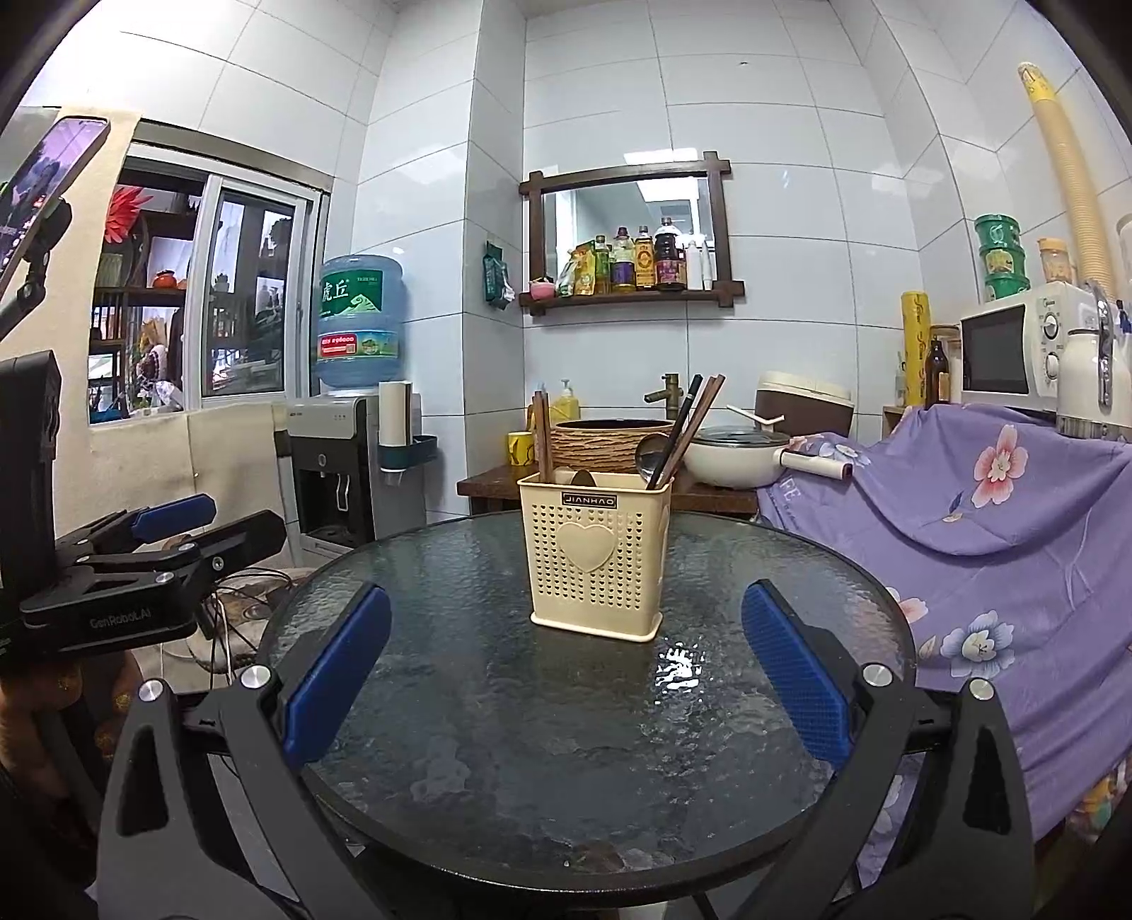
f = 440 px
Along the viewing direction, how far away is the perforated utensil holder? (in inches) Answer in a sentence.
The depth of the perforated utensil holder is 15.7 in.
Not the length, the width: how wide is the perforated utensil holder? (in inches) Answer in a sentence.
The width of the perforated utensil holder is 5.3 in.
